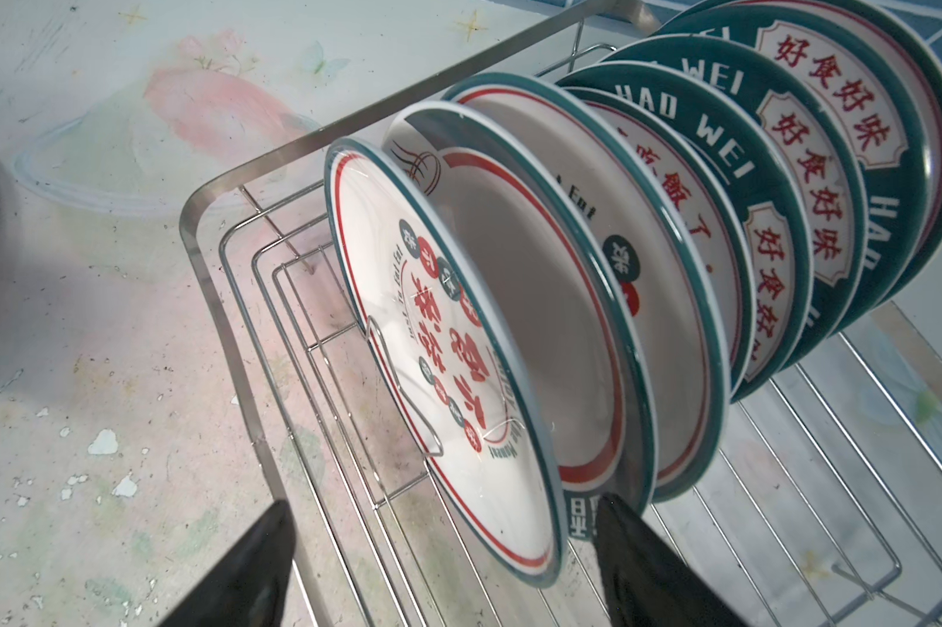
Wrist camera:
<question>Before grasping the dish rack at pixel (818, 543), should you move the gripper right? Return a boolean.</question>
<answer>true</answer>
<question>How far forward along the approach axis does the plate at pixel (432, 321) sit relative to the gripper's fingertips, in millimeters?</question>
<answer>81</answer>
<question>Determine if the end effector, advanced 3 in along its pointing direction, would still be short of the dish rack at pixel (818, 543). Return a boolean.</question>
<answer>true</answer>
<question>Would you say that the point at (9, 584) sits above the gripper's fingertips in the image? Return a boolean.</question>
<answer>false</answer>
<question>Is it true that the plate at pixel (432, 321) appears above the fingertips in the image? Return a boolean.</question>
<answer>true</answer>
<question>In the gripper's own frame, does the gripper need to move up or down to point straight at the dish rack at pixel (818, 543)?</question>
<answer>down</answer>
